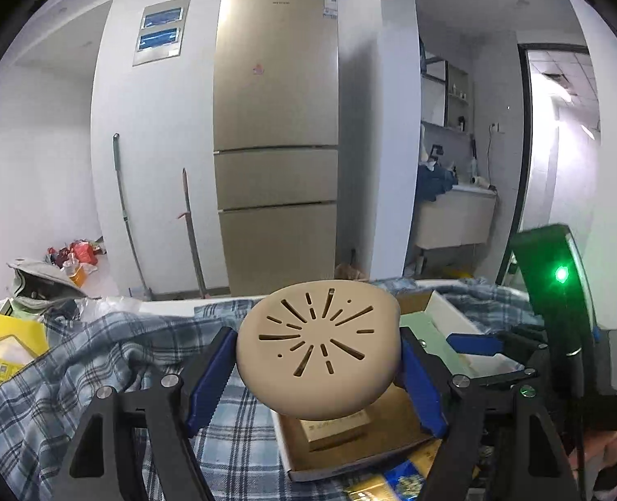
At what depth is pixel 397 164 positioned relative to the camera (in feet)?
3.86

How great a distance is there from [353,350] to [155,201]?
1.59 metres

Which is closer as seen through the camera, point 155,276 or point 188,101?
point 188,101

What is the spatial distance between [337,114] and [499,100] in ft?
5.16

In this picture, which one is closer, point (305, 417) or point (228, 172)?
point (305, 417)

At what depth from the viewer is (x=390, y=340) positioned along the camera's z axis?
9.5 cm

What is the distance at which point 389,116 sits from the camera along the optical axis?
1067 mm

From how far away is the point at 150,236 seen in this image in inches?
54.44

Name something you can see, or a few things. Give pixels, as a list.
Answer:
- plaid cloth [91,355]

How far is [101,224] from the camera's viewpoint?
124.6 cm

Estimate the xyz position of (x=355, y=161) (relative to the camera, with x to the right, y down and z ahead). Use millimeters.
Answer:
(274, -529, 1398)

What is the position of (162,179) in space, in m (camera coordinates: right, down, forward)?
(-0.877, -0.434, 1.286)

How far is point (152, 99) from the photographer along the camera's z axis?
1.08 metres

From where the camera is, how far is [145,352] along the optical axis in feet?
0.70

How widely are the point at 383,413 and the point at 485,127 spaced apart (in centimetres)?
226.1

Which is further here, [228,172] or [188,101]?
[188,101]

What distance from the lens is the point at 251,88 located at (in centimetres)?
82.6

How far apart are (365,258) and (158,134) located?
144.9 centimetres
